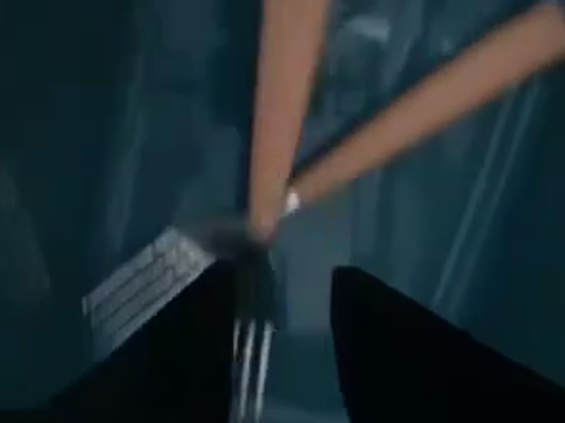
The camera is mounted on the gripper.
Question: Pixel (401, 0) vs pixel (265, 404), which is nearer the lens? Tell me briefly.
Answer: Should be pixel (401, 0).

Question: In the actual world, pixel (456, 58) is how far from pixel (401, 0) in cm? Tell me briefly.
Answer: Roughly 3.0 centimetres in a straight line.

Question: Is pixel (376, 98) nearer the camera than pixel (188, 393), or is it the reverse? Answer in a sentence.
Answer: That would be pixel (188, 393).

